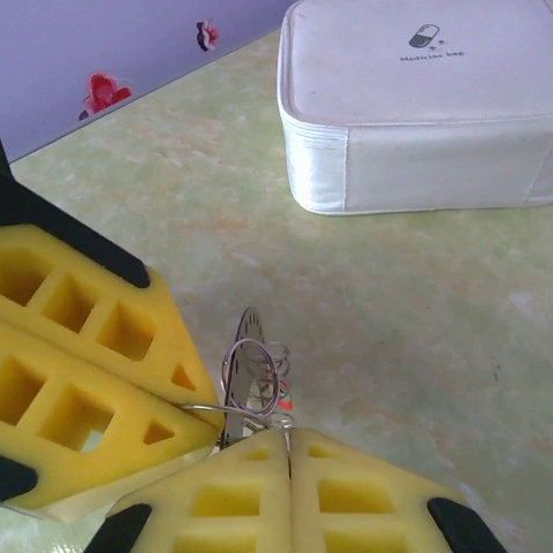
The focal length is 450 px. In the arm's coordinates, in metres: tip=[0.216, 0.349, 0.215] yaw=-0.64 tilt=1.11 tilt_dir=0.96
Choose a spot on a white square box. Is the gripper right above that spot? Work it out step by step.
White square box: pixel (419, 104)
Where the gripper would land: below the image
Error right in the image ~ 0.100 m
Error up in the image ~ 0.288 m
Image right, in the arm's axes = (cos(yaw), sin(yaw)) = (cos(-0.64), sin(-0.64)) = (0.802, -0.597)
Image up, in the arm's axes = (-sin(yaw), cos(yaw)) = (0.597, 0.802)
Move = error right * image right + error up * image up = 0.100 * (0.802, -0.597) + 0.288 * (0.597, 0.802) = (0.252, 0.171) m
Goal = tip + move = (0.216, 0.349) + (0.252, 0.171) = (0.468, 0.520) m
Length of the move = sqrt(0.252**2 + 0.171**2) = 0.305 m
Lined up (within 0.02 m)? 0.305 >= 0.02, so no
